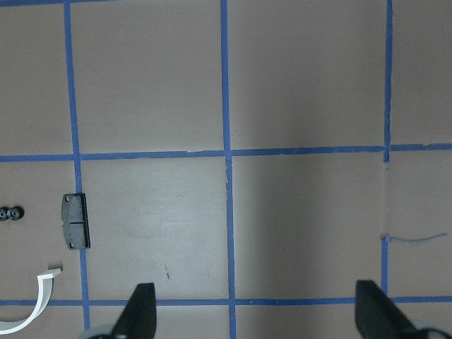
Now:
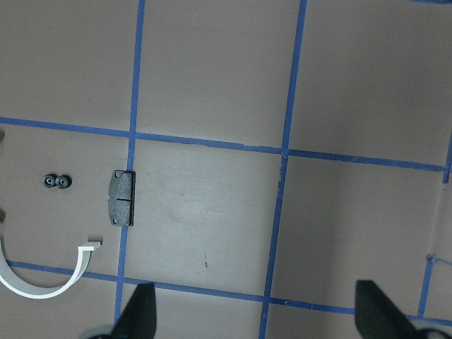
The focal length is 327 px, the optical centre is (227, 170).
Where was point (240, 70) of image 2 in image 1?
[172, 80]
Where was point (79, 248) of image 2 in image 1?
[38, 277]
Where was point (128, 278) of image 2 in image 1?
[93, 300]
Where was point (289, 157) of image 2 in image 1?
[233, 157]
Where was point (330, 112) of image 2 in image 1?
[266, 109]
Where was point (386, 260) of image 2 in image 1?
[343, 246]
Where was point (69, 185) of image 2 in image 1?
[21, 216]
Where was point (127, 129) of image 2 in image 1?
[71, 152]
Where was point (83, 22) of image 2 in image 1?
[14, 54]
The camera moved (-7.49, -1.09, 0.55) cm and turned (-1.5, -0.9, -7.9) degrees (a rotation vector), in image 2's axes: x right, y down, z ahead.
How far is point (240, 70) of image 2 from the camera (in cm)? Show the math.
Match in image 1: (172, 80)
Lens distortion: small
Without the rotation = (172, 80) rotated by (1.5, 0.9, 7.9) degrees = (190, 65)
Disparity in x = 190 - 240 = -50 px
Pixels from centre = 190 - 227 = -37 px
Depth = (focal length × move right - pixels from centre × move ahead) / disparity = (327 × (-7.49) - (-37) × 0.55) / (-50) = (-2449.23 - (-20.35)) / (-50) = -2428.88 / (-50) = 48.6 cm
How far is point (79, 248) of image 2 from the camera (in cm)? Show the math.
Match in image 1: (38, 277)
Lens distortion: small
Without the rotation = (38, 277) rotated by (1.5, 0.9, 7.9) degrees = (34, 241)
Disparity in x = 34 - 79 = -45 px
Pixels from centre = 34 - 227 = -193 px
Depth = (focal length × move right - pixels from centre × move ahead) / disparity = (327 × (-7.49) - (-193) × 0.55) / (-45) = (-2449.23 - (-106.15)) / (-45) = -2343.08 / (-45) = 52.1 cm
